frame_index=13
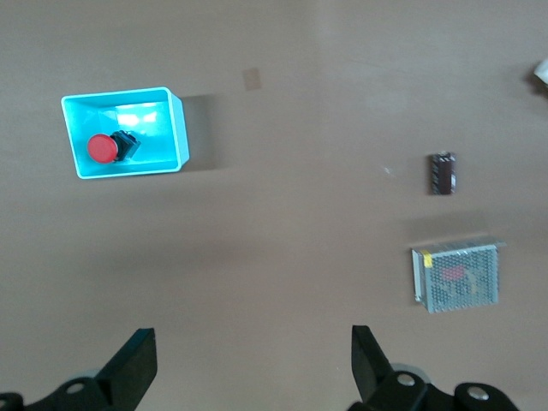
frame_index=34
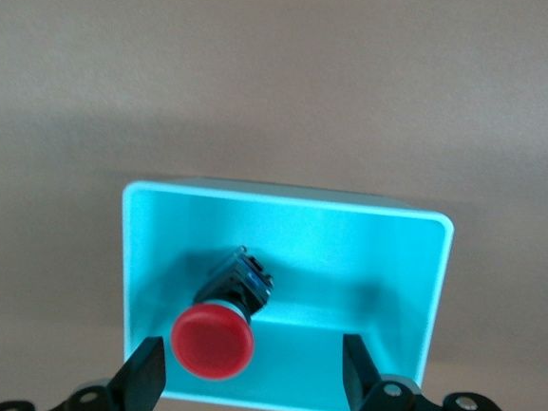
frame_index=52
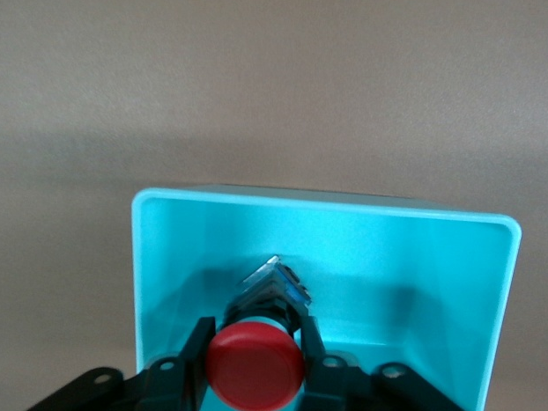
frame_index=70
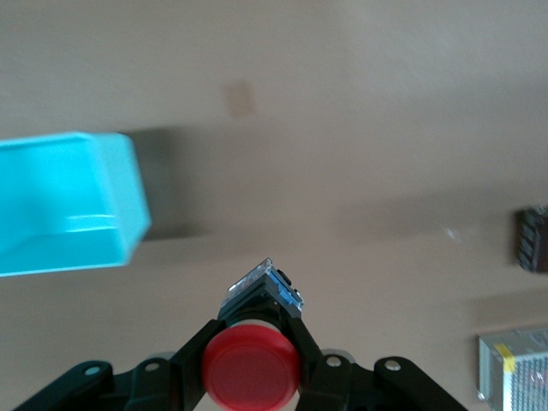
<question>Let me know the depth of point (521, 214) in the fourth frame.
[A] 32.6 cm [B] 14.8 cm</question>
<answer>[A]</answer>
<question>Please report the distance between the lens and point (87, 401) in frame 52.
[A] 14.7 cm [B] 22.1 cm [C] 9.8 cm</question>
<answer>[C]</answer>
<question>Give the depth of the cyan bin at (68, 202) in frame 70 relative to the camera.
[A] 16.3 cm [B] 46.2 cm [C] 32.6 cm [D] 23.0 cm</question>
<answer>[C]</answer>
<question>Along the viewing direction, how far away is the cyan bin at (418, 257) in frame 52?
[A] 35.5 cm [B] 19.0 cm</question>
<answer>[B]</answer>
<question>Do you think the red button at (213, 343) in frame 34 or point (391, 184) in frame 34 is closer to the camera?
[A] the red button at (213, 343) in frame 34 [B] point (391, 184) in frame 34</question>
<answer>[A]</answer>
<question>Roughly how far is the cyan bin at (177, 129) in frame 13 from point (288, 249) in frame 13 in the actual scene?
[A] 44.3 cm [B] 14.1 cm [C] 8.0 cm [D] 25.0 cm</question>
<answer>[D]</answer>
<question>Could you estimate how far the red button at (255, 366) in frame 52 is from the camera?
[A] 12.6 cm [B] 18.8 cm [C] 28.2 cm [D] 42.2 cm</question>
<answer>[A]</answer>
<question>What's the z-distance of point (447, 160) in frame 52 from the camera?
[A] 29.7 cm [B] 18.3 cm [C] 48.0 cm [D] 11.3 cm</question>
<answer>[B]</answer>
